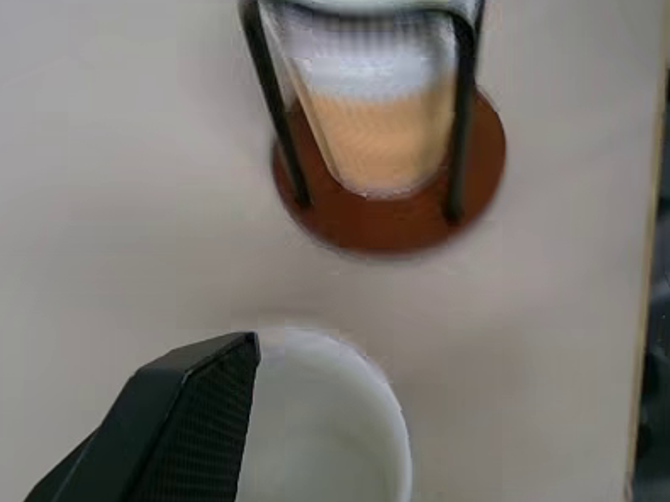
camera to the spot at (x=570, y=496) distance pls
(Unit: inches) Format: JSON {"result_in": 9.4}
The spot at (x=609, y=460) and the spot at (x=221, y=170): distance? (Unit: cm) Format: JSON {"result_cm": 21.2}
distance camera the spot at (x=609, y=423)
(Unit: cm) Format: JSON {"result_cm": 24.8}
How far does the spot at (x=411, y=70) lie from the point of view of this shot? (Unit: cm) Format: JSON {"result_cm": 21.0}
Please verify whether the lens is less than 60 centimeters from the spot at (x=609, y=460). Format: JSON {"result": true}
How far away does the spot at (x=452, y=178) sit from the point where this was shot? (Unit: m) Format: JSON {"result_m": 0.259}
